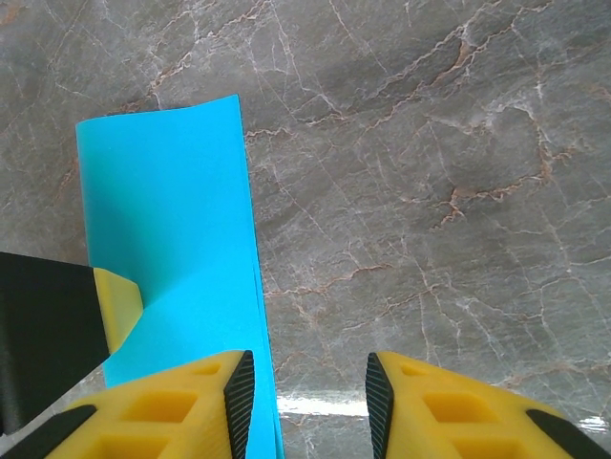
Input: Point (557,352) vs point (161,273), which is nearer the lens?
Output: point (557,352)
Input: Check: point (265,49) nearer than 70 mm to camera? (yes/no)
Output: no
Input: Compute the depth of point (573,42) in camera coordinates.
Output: 118 mm
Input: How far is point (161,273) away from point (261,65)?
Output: 110 mm
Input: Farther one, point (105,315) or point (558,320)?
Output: point (105,315)
